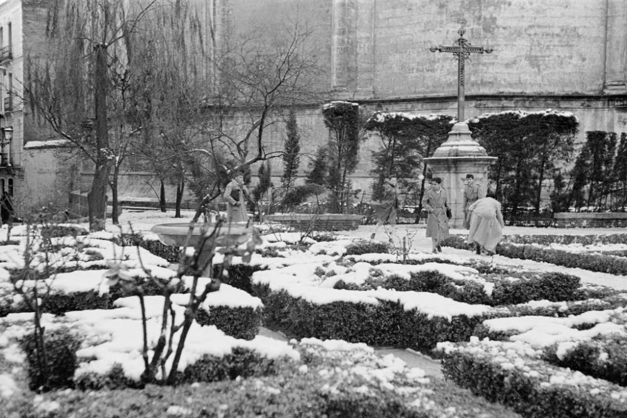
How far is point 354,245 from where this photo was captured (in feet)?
41.1

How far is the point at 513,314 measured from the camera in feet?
21.9

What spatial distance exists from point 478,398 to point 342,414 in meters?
0.93

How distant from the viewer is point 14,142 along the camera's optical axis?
1476 inches

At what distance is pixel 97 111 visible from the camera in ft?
56.6

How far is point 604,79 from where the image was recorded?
28.7m

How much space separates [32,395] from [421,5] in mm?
27627

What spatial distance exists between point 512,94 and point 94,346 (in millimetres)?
25686

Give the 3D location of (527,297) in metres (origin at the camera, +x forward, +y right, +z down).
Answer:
(8.31, 2.46, 1.02)

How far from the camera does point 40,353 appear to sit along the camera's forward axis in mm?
4840

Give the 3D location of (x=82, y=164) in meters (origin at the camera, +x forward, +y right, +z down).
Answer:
(32.50, -10.39, -2.00)

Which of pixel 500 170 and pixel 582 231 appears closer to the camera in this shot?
pixel 582 231

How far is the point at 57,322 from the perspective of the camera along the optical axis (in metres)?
5.78

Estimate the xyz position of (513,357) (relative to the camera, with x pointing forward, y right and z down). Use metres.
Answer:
(4.88, 1.35, 1.00)

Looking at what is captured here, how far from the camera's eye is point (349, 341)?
7.21 meters

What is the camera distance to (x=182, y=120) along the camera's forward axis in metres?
20.6

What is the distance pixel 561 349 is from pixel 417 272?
13.3ft

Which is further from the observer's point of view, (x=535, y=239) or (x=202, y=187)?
(x=202, y=187)

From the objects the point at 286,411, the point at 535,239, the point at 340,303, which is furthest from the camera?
the point at 535,239

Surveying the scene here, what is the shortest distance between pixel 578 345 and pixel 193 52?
17.4 metres

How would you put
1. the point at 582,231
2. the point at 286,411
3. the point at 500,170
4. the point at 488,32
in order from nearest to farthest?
the point at 286,411 → the point at 582,231 → the point at 500,170 → the point at 488,32

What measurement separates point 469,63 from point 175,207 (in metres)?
13.6

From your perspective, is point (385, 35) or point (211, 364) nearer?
point (211, 364)
